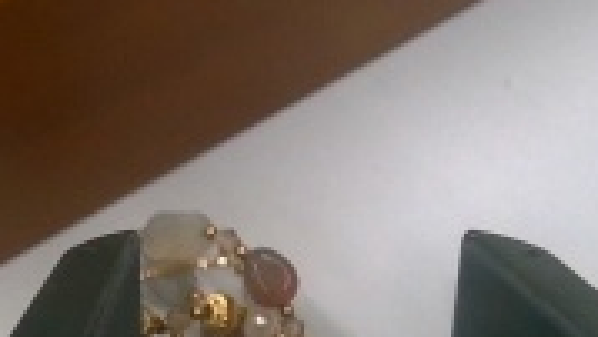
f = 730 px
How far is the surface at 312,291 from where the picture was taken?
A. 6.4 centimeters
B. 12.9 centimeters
B

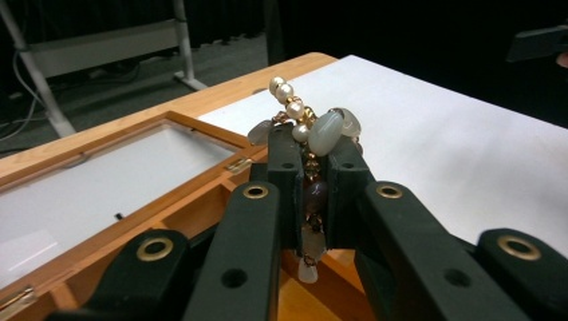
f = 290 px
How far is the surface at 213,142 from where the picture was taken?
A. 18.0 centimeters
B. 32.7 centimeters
B

